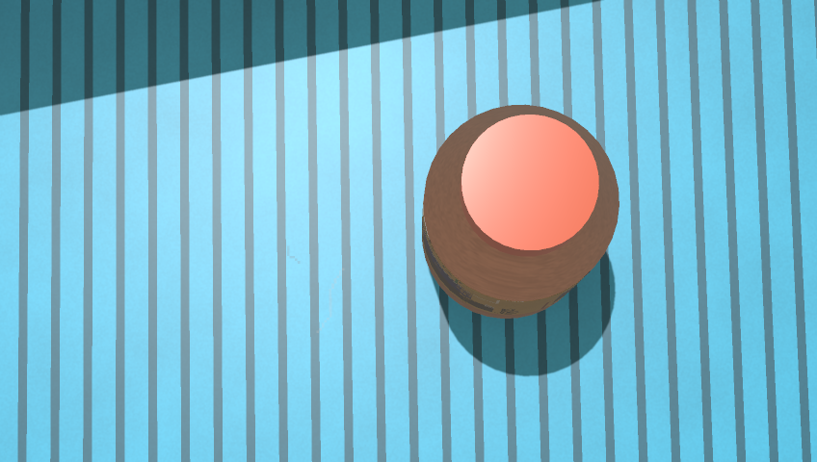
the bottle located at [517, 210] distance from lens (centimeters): 39.4
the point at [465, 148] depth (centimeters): 41.5
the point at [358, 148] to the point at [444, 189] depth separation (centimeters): 7.9
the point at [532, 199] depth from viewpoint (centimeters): 39.5
